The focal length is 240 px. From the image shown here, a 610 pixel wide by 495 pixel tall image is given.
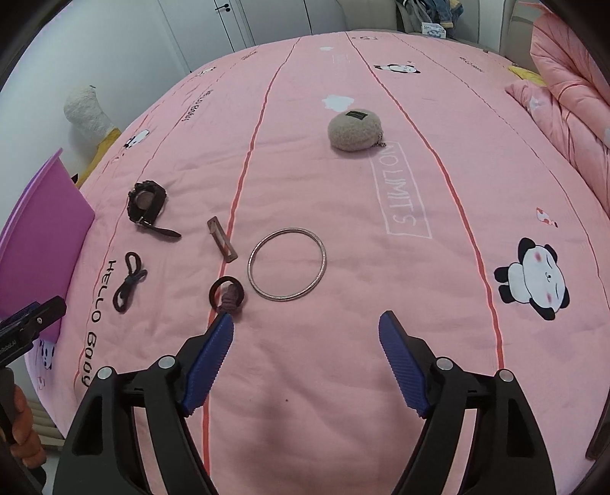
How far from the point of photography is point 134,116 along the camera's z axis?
151.2 cm

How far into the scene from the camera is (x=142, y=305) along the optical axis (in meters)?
0.218

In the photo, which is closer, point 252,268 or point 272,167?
point 252,268

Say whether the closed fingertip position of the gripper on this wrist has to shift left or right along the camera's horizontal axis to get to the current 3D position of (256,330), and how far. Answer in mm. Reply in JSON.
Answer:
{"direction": "left", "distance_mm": 42}

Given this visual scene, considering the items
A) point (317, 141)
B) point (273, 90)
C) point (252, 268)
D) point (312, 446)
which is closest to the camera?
point (312, 446)

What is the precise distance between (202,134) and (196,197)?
0.196 m

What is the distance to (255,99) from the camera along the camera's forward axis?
0.420 meters

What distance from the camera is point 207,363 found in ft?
0.266

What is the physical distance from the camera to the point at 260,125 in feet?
1.145

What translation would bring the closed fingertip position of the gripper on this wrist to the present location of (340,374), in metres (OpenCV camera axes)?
(0.023, 0.047, 0.027)

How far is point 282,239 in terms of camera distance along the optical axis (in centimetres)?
22.3

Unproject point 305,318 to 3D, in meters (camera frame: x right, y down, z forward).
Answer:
(-0.001, 0.047, 0.182)

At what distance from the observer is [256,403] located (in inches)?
6.09

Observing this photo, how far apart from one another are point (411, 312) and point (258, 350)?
12.5 centimetres

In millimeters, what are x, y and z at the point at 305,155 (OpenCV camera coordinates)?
(-2, -134, 280)

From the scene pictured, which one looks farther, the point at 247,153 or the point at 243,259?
the point at 247,153

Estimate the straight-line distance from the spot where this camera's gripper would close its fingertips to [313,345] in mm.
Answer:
50

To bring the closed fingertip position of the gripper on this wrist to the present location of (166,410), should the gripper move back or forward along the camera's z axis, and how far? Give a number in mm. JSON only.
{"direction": "back", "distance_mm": 80}

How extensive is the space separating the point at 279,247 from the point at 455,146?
28.0cm

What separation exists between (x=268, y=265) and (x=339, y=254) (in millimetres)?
65

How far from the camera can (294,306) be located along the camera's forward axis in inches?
7.42

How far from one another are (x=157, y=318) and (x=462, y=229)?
1.069 ft

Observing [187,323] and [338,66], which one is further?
[338,66]

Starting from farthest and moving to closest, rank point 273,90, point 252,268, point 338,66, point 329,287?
point 338,66, point 273,90, point 252,268, point 329,287

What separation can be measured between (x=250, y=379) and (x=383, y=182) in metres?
0.232

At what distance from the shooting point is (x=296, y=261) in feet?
0.684

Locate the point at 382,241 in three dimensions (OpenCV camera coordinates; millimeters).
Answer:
(68, -17, 202)
